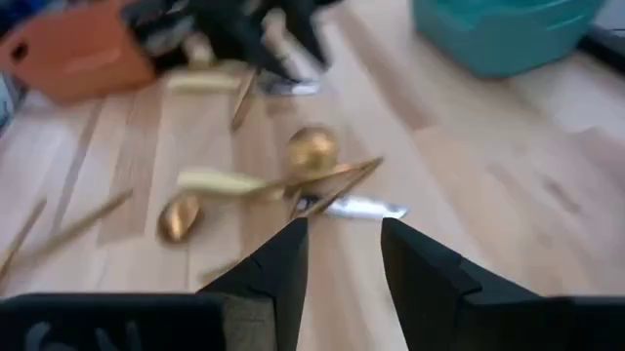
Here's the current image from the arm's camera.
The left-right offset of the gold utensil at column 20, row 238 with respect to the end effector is 293mm to the left.
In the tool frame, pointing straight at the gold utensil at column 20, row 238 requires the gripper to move down.
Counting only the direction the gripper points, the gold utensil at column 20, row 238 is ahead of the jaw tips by 161mm.
